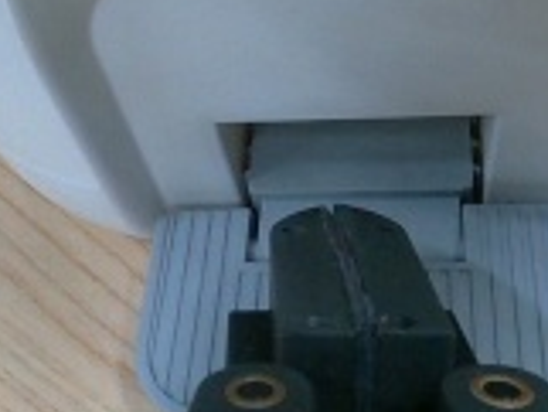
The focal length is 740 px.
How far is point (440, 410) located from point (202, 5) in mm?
55

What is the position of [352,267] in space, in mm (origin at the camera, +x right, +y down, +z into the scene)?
(9, 7, 90)

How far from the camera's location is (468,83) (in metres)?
0.100

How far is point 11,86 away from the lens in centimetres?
10.2

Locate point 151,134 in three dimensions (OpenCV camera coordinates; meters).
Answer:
(-0.019, -0.011, 0.114)

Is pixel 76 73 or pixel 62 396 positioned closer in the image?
pixel 76 73

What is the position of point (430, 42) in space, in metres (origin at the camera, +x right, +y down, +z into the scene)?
(0.020, -0.020, 0.094)

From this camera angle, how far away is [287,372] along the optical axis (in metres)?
0.073

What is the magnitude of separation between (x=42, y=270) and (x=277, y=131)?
0.057 metres

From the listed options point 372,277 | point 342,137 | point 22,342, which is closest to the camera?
point 372,277

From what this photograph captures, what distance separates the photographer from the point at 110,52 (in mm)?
99

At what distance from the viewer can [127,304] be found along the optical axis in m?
0.132

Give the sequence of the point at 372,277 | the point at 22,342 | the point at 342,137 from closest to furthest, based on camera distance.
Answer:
1. the point at 372,277
2. the point at 342,137
3. the point at 22,342

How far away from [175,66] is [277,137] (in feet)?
0.065

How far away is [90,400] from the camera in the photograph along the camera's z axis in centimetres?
12.2

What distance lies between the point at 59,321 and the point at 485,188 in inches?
3.03

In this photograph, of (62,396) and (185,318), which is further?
(62,396)

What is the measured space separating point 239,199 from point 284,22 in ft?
0.113

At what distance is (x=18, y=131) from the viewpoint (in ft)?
0.375

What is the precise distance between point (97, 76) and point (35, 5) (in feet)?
0.055

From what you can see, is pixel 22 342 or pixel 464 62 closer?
pixel 464 62

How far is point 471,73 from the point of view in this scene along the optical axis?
98 millimetres

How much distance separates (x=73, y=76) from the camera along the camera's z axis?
0.327 ft
